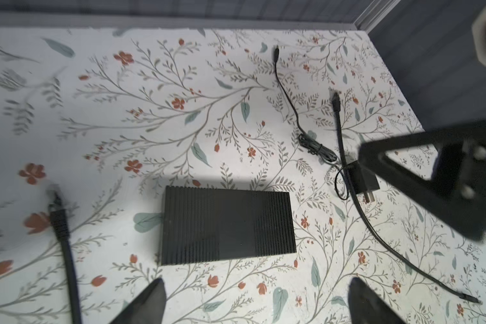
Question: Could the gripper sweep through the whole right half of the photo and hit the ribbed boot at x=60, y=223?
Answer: No

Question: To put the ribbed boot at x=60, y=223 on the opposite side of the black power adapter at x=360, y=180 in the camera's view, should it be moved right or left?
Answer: Right

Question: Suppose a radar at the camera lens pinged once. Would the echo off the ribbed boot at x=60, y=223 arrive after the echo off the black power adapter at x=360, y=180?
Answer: No

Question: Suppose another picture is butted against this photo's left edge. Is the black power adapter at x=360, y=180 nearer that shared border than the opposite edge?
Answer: No

